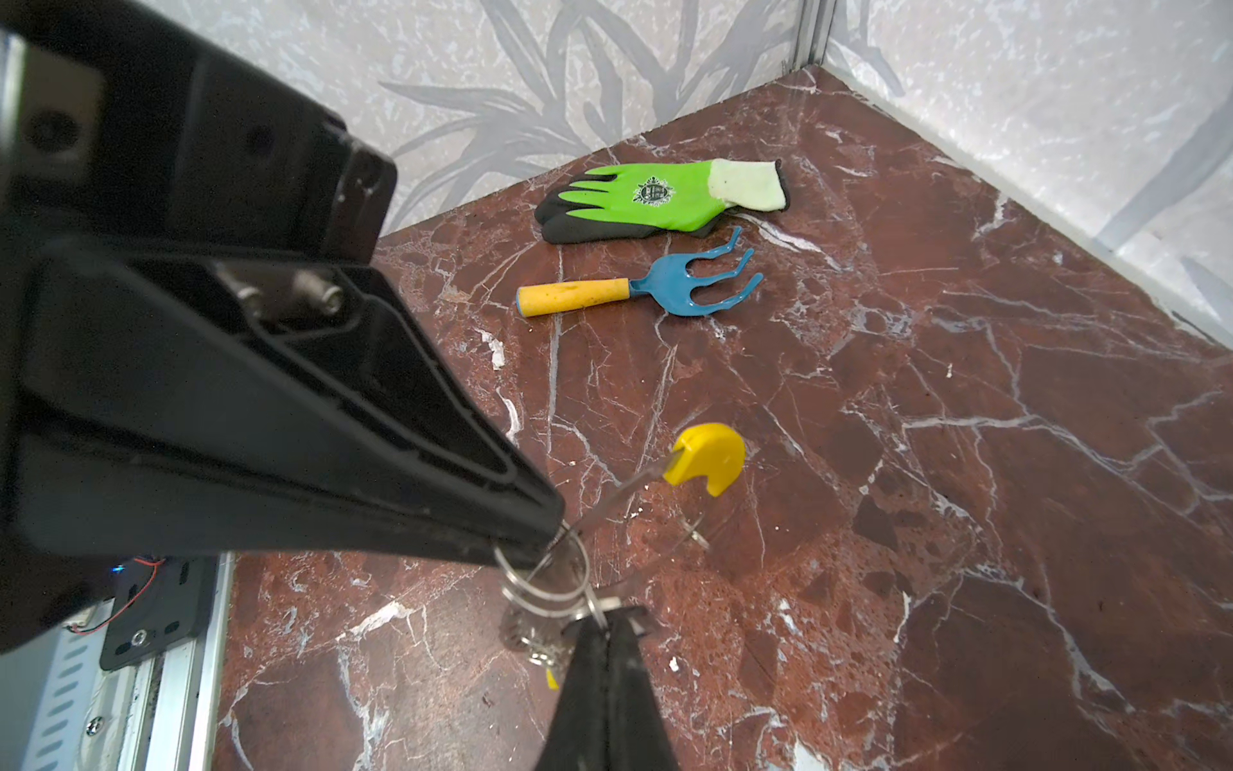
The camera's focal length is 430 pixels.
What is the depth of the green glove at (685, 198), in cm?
42.5
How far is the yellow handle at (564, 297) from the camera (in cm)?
38.4
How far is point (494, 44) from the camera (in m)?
0.467
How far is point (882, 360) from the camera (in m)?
0.327
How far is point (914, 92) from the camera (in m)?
0.472
